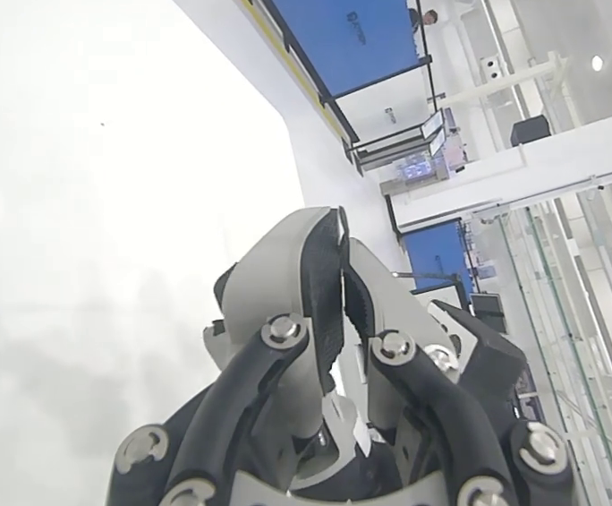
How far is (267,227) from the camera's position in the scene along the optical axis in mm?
562

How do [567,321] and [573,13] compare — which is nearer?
[573,13]

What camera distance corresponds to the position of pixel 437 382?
77 mm

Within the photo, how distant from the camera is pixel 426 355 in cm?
8.2

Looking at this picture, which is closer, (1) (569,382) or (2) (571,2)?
(2) (571,2)

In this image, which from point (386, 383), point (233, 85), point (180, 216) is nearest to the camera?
point (386, 383)

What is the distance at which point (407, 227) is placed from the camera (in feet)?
12.573

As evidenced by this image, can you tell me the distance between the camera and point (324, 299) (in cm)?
11.0

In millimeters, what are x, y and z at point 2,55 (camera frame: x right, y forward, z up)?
(-183, 247, 121)

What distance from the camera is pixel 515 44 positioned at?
13.151 feet

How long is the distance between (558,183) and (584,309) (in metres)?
2.390

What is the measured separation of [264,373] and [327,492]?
0.161m

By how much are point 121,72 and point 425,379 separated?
1.207 ft

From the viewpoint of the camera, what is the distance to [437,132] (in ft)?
10.784

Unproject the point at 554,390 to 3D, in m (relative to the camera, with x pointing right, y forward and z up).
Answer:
(2.891, 4.541, -1.567)

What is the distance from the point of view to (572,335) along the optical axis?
442.3 centimetres

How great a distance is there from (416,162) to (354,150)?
0.608 metres

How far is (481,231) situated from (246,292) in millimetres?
4770

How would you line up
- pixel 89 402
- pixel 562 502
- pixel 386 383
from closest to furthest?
pixel 562 502 < pixel 386 383 < pixel 89 402

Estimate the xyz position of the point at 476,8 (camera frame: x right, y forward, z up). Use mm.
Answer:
(1843, 3929, 2626)

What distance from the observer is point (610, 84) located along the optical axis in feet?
10.852

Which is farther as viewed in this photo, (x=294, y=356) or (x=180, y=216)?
(x=180, y=216)

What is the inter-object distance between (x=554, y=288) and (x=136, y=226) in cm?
511.6
